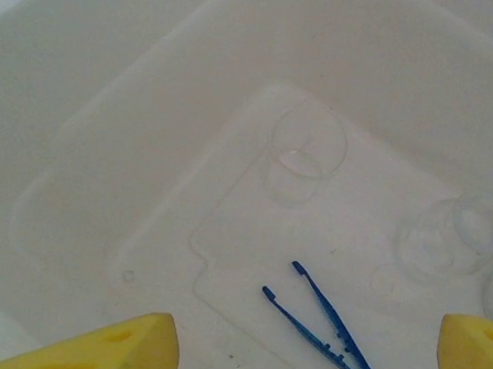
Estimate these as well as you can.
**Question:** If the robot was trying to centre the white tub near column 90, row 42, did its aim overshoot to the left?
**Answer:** no

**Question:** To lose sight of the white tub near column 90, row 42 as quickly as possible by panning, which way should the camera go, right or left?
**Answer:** right

